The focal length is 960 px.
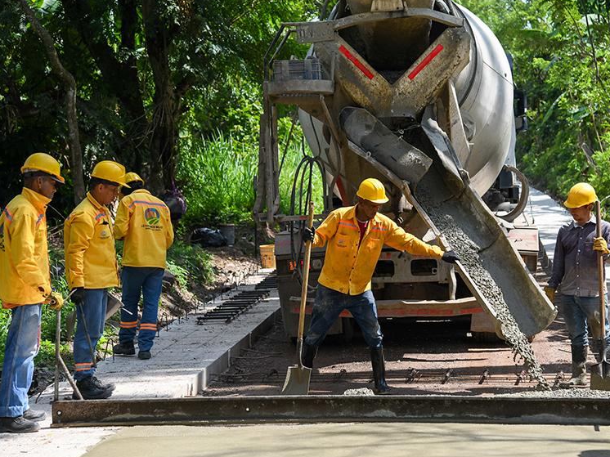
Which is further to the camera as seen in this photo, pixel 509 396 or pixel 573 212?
pixel 573 212

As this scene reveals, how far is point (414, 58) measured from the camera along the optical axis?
28.0ft

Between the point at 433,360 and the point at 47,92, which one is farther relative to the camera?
the point at 47,92

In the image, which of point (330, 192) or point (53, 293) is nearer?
point (53, 293)

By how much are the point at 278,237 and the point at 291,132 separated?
1092mm

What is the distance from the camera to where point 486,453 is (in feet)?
17.6

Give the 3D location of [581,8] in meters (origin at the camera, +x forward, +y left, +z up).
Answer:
(16.25, -4.67, 3.71)

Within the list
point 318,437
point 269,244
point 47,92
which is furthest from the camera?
point 269,244

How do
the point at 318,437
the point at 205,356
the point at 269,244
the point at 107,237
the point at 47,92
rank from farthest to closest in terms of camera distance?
1. the point at 269,244
2. the point at 47,92
3. the point at 205,356
4. the point at 107,237
5. the point at 318,437

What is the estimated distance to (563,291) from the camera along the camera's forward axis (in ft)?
25.5

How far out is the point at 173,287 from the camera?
1293cm

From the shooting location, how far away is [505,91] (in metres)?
9.54

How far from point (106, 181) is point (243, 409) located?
7.17ft

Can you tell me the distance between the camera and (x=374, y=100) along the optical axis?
841 centimetres

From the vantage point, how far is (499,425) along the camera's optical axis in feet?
20.1

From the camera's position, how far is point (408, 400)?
6236 millimetres

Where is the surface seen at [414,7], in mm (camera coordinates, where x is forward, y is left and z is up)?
(8091, -918, 1857)

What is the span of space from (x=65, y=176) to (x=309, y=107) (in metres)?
8.85

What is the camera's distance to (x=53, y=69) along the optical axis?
39.4ft

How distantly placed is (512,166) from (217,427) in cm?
522

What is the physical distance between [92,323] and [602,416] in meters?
3.65

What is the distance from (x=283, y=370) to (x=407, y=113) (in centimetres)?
261

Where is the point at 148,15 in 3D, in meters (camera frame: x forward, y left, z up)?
(13.72, 2.24, 3.04)
